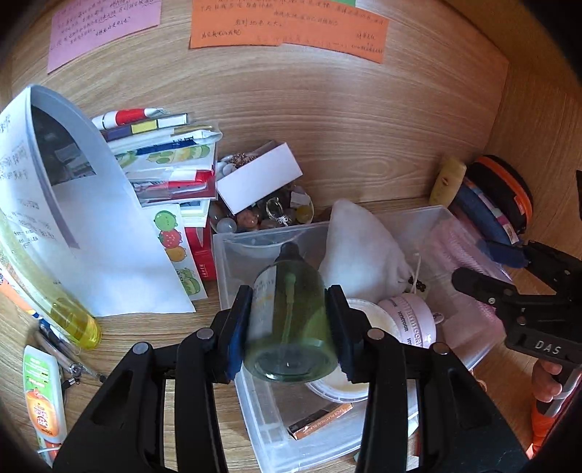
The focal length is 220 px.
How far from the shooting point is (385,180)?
0.32 meters

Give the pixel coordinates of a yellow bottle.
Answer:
(54, 305)

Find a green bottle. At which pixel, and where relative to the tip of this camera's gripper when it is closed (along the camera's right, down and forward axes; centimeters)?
[288, 320], offset (-0.1, -0.1, -4.6)

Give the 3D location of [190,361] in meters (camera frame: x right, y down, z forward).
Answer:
(-0.033, 0.041, 0.059)

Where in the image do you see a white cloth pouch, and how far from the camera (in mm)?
[358, 250], 162 mm

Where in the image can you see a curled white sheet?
(73, 218)

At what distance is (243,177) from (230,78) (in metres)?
0.11

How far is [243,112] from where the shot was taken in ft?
0.67

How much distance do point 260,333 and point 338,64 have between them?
0.835 ft

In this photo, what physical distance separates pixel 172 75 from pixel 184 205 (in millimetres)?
139

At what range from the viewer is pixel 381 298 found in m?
0.17

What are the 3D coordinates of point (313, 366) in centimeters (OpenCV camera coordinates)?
(0.9, 5.5, 8.1)

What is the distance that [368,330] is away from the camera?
7.7 centimetres

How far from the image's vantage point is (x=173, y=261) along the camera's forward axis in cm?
16.6

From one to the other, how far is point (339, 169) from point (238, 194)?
15.9cm

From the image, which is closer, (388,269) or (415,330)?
(415,330)

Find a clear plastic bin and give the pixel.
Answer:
(262, 407)

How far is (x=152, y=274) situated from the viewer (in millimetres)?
148

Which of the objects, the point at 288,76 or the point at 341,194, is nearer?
the point at 288,76

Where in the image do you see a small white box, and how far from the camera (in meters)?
[260,181], 0.186 meters

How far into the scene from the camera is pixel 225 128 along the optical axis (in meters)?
0.21

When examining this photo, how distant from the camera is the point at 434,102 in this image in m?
0.24

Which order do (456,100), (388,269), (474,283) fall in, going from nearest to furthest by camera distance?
(474,283)
(388,269)
(456,100)
